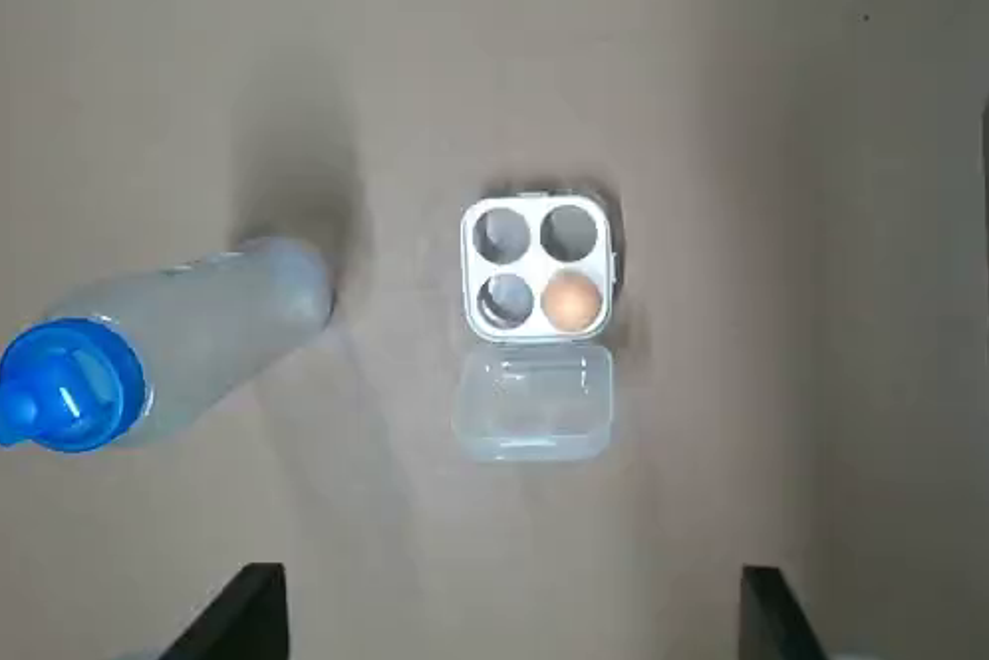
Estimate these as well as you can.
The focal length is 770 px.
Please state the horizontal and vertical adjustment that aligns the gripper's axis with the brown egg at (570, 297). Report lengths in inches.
Just 0.4 inches to the right and 0.9 inches up.
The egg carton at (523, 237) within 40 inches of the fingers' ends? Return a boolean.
True
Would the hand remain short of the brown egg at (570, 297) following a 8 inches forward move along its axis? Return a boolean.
True
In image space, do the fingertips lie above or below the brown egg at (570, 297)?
In the photo, the fingertips are below the brown egg at (570, 297).
